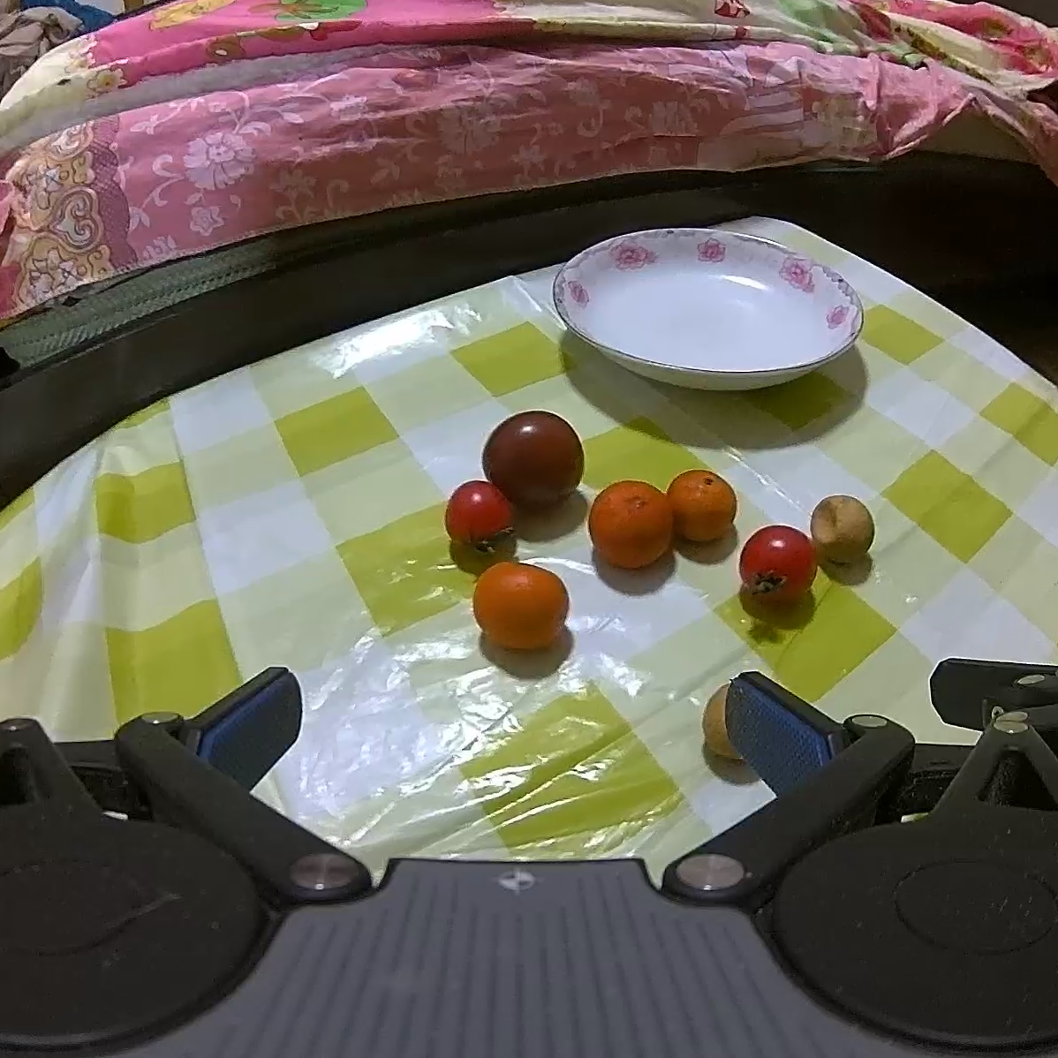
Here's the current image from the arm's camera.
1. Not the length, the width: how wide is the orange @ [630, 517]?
Best guess: 0.032 m.
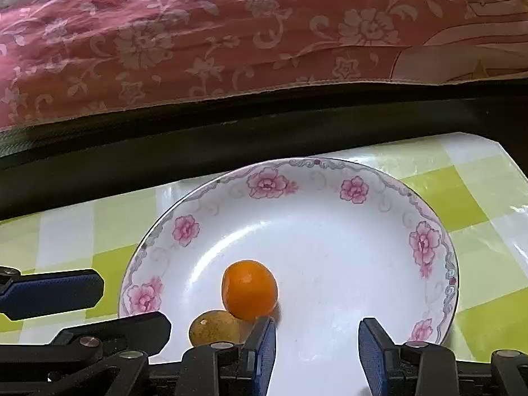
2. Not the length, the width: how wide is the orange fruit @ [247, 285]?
Best guess: 0.030 m.
